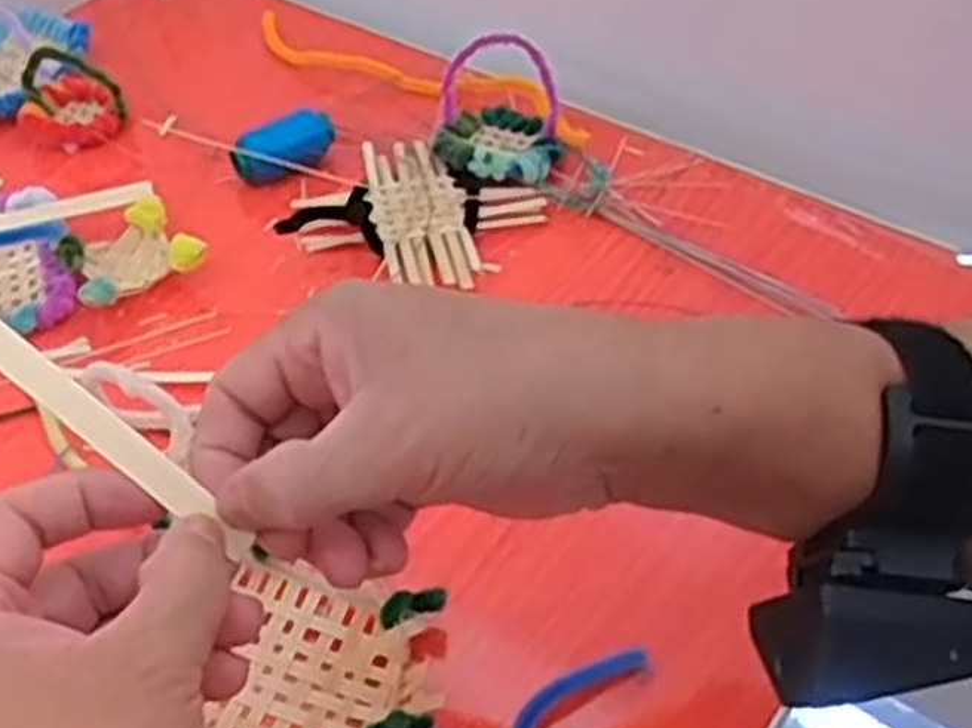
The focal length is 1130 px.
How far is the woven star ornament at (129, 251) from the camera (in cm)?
54.2
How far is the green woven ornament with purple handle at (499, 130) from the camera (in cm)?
58.4
